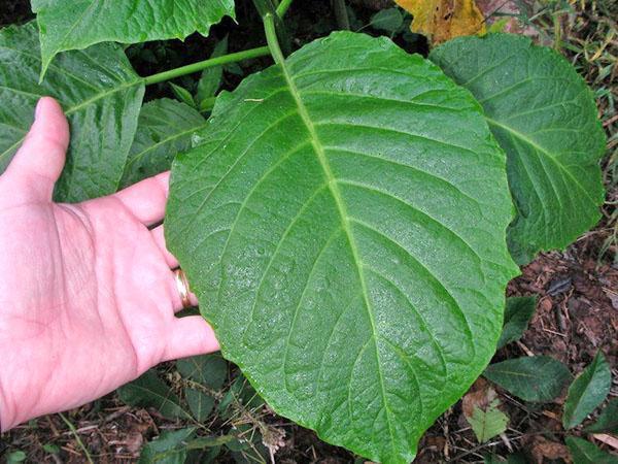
The green plant stem at column 206, row 65 is roughly 4 millimetres across.
The direct distance between the gold ring at column 182, row 288 and the smaller green leaf at column 529, row 377 works out to 222 millimetres.
The actual length of the gold ring is close to 21 millimetres.
Taking depth into account, the green plant stem at column 206, row 65 and the large green leaf at column 536, row 135 are 184 millimetres apart.
From the image, the width of the smaller green leaf at column 529, row 377 is estimated at 27 millimetres.
